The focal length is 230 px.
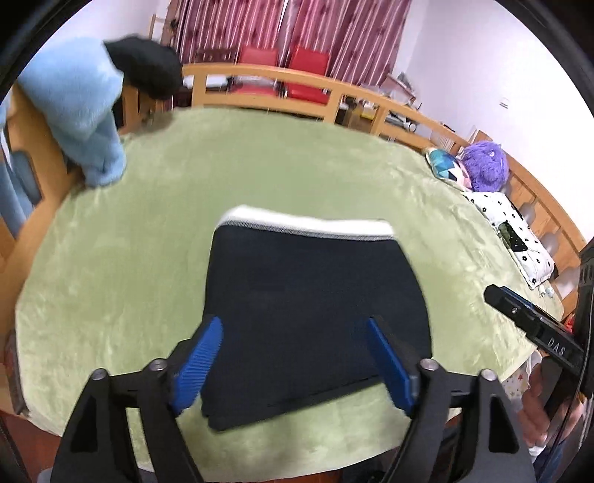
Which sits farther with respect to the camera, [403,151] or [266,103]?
[403,151]

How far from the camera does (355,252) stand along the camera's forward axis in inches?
13.82

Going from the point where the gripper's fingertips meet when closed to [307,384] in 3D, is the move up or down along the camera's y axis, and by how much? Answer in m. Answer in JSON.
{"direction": "down", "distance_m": 0.106}

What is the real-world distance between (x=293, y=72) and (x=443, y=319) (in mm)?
1089

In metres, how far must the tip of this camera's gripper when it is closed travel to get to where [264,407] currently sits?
0.145

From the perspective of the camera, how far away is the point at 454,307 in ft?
1.344

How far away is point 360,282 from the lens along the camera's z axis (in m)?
0.325

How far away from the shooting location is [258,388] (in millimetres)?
212

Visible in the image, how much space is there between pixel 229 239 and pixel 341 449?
321mm

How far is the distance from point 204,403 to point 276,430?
9.0cm

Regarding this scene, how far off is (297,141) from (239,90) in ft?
3.476

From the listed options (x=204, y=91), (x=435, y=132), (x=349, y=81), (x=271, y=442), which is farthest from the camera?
(x=349, y=81)

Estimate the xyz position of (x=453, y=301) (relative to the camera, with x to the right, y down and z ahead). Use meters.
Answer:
(0.361, 0.099, 0.420)

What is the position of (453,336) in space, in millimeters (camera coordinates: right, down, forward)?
(319, 158, 356)

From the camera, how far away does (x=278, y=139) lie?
2.486 ft

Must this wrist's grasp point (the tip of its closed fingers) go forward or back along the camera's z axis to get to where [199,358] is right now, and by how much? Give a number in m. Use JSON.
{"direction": "back", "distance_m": 0.048}

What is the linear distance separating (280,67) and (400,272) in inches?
88.17

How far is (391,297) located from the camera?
324 millimetres

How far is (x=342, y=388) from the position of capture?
9.24 inches

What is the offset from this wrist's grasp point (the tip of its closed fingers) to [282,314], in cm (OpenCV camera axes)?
(-1.4, 3.5, 14.3)

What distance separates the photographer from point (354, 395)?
0.260 metres

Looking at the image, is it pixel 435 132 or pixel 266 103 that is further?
pixel 435 132

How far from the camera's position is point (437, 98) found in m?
1.437

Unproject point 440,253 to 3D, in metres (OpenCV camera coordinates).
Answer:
(0.393, -0.010, 0.526)

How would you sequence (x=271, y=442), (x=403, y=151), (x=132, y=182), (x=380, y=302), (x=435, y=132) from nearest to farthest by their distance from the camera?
(x=271, y=442) → (x=380, y=302) → (x=132, y=182) → (x=403, y=151) → (x=435, y=132)

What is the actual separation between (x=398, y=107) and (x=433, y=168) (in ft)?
1.249

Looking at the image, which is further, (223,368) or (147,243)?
(147,243)
